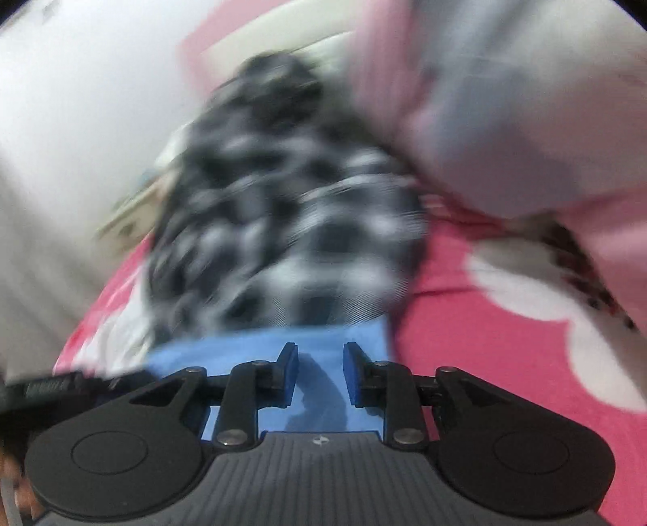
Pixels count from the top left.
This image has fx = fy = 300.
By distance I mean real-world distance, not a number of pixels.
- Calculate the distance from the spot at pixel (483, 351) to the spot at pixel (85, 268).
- 62.8 inches
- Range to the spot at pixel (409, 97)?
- 6.3 inches
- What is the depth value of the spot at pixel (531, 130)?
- 3.4 inches
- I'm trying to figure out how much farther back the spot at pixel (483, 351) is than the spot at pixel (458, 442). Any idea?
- 3.7 inches
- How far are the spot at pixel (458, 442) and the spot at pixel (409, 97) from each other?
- 7.2 inches
